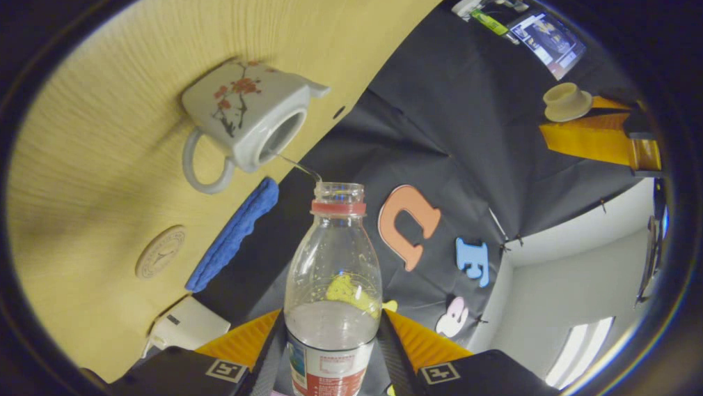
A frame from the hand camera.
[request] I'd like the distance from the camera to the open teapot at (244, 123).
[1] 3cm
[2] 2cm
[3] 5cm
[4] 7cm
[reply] [4] 7cm
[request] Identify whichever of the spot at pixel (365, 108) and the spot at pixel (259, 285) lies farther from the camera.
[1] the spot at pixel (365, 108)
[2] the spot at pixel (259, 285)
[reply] [1] the spot at pixel (365, 108)
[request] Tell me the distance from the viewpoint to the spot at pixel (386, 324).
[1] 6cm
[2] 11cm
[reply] [2] 11cm
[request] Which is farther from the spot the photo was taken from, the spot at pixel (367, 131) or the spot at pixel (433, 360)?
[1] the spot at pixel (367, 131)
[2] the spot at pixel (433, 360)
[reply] [1] the spot at pixel (367, 131)
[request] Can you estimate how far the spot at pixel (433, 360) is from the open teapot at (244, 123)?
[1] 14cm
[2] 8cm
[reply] [1] 14cm
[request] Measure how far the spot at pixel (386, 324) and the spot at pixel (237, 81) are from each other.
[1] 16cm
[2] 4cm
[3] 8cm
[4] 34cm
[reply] [1] 16cm
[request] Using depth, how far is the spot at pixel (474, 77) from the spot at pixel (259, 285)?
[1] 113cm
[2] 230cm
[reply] [1] 113cm
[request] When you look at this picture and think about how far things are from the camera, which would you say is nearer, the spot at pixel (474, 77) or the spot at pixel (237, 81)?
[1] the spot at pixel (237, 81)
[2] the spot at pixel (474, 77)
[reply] [1] the spot at pixel (237, 81)
